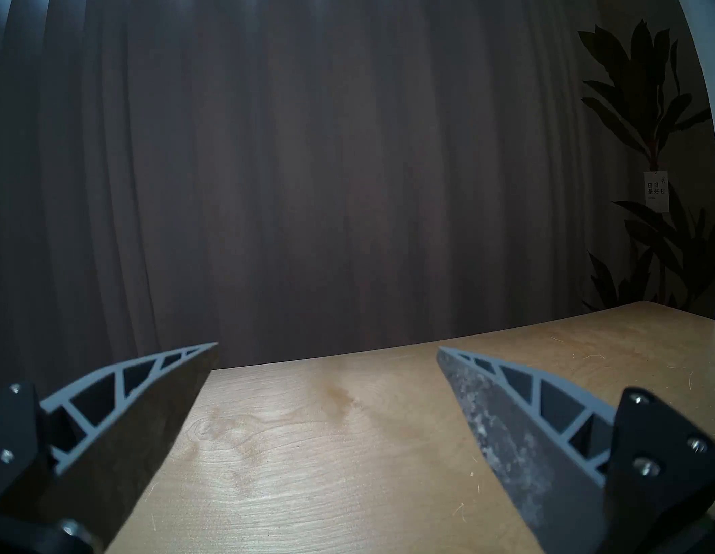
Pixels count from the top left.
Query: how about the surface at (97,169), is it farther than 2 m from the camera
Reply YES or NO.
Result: NO
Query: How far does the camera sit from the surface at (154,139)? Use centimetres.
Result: The surface at (154,139) sits 94.0 cm from the camera.
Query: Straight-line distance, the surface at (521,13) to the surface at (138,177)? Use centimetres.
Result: The real-world distance between the surface at (521,13) and the surface at (138,177) is approximately 144.4 cm.
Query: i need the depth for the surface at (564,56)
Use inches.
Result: The z-distance from the camera to the surface at (564,56) is 41.7 in.
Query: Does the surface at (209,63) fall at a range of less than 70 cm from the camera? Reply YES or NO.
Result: NO
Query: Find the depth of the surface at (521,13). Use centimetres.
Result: Looking through the camera, the surface at (521,13) is about 101.0 cm away.
